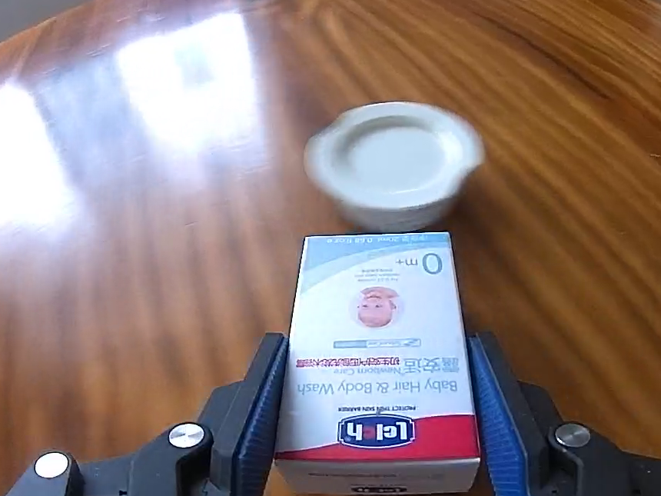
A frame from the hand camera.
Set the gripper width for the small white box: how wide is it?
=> 0.044 m
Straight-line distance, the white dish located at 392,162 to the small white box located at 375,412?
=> 0.110 m
